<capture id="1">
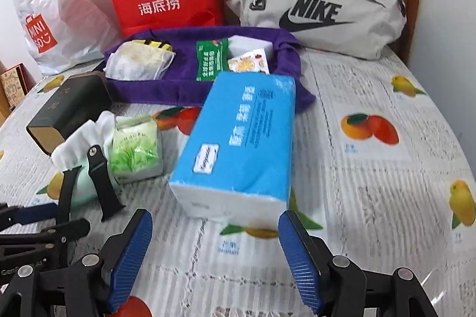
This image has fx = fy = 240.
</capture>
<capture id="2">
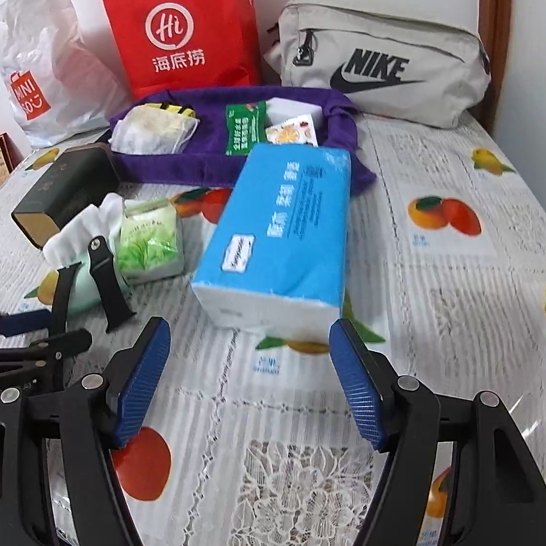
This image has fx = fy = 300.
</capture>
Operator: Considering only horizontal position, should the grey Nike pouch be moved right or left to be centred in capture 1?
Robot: left
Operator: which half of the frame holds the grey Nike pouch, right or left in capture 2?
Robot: right
